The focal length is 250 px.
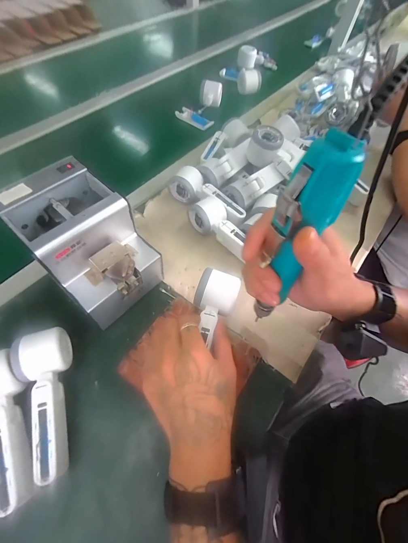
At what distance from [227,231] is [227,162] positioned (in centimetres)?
14.4

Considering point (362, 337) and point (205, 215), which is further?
point (205, 215)

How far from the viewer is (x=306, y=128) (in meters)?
0.64

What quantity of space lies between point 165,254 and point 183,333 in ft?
0.68

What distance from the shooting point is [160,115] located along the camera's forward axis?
1057 millimetres

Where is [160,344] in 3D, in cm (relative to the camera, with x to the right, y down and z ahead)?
(-4.8, 7.9, 27.6)

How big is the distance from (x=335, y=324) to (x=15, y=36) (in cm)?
118.0

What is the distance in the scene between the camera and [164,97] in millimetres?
980

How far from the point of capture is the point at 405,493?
23.3 centimetres

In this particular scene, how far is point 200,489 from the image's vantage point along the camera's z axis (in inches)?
8.51

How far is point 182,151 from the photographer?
1232mm

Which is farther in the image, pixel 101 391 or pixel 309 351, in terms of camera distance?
pixel 309 351

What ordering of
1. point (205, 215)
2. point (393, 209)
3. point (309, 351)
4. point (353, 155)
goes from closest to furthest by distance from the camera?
1. point (353, 155)
2. point (309, 351)
3. point (205, 215)
4. point (393, 209)

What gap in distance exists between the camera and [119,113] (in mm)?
1054

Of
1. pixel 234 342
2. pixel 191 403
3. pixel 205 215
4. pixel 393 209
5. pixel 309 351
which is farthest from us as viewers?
pixel 393 209

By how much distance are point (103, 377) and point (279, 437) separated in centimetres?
31.0

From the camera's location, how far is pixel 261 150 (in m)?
0.45

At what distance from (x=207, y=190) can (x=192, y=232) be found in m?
0.09

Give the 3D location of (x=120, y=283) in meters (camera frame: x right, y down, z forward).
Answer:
(-0.110, 0.016, 0.334)

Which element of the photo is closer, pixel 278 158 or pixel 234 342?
pixel 234 342

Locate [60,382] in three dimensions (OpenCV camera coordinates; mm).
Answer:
(-188, 146, 334)

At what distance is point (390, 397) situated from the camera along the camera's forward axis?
102.8 cm

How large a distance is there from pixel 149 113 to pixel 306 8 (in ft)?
3.06
